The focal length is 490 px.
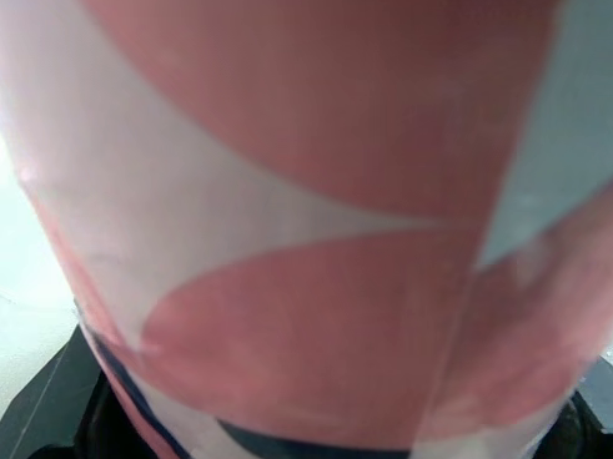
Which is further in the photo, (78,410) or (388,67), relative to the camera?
(78,410)

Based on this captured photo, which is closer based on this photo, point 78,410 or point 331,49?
point 331,49

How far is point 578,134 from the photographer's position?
0.144 feet

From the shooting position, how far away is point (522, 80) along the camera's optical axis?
40mm

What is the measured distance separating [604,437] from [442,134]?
4.8cm

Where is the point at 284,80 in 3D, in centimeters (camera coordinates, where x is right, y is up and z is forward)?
(-0.2, 1.2, 3.9)

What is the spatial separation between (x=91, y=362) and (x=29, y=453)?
1.4 cm

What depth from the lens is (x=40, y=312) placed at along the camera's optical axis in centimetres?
11.1

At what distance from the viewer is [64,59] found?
4.2cm

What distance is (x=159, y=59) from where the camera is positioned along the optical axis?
0.040 m

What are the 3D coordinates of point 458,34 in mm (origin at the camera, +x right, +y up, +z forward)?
(11, 15, 37)

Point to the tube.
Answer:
(316, 258)

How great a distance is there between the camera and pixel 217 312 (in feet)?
0.163

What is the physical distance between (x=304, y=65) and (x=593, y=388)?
5.8cm

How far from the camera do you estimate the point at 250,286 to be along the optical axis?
0.047 m

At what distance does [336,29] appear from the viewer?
0.037 meters

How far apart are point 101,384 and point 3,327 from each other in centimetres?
6.0
